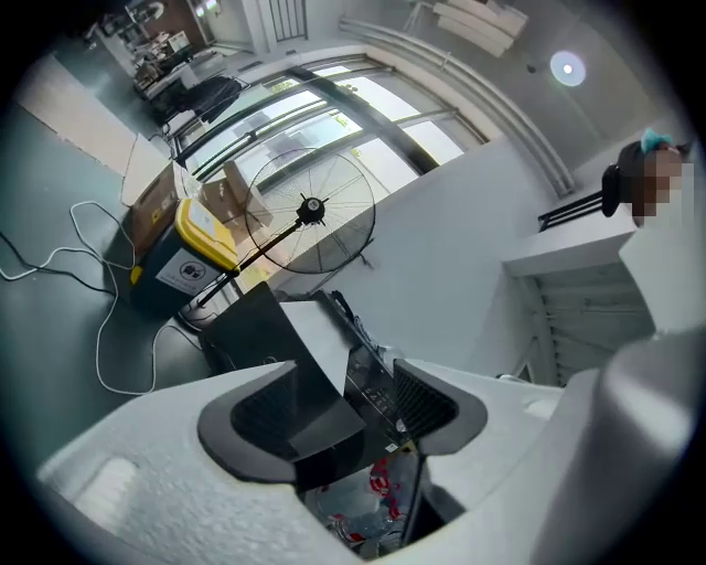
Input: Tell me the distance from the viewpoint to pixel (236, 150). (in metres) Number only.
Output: 1.67
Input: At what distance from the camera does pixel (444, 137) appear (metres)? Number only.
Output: 2.03
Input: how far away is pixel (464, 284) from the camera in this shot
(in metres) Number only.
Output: 1.32
